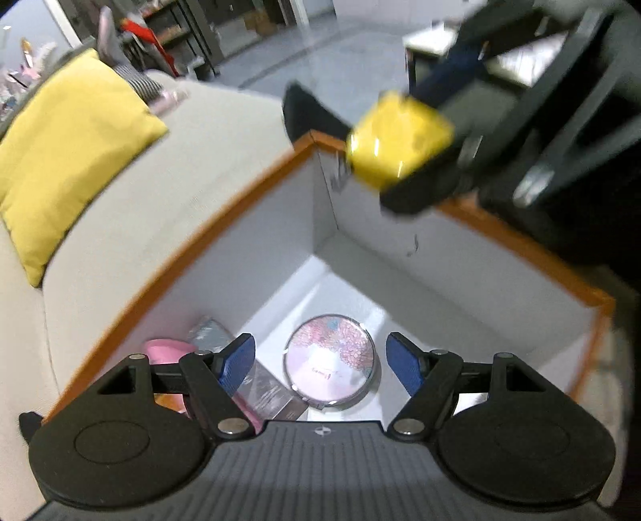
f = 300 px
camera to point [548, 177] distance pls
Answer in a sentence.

Seen from the camera, point [548, 177] lies at a depth of 4.6 cm.

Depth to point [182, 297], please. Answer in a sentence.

The range from the camera to point [182, 297] is 17.7 cm.

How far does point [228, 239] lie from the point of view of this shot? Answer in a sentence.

The distance between the lens and point [228, 239] is 18.3 cm.

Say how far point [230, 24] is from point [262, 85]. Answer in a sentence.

The distance from point [230, 24] to point [262, 85] is 215.7 cm.

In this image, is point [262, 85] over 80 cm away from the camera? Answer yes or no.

yes

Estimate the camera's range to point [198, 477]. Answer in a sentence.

Measured from the camera, point [198, 477] is 4.2 cm away.

